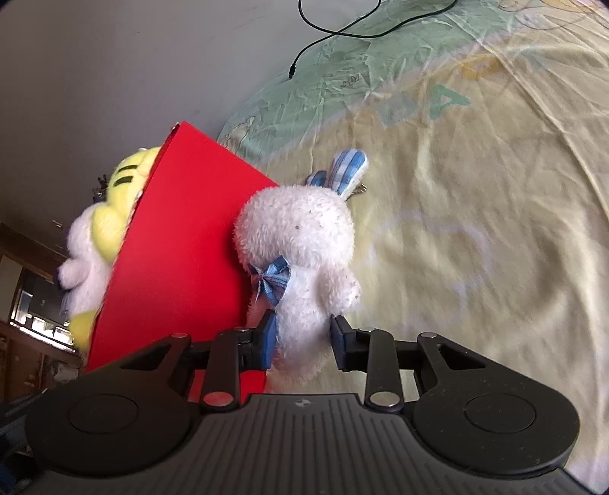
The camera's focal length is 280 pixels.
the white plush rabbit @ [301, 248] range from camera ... 13.5 centimetres
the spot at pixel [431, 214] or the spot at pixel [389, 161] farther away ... the spot at pixel [389, 161]
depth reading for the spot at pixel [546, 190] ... 9.9 centimetres
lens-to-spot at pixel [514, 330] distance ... 9.3 centimetres
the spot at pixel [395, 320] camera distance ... 13.6 centimetres
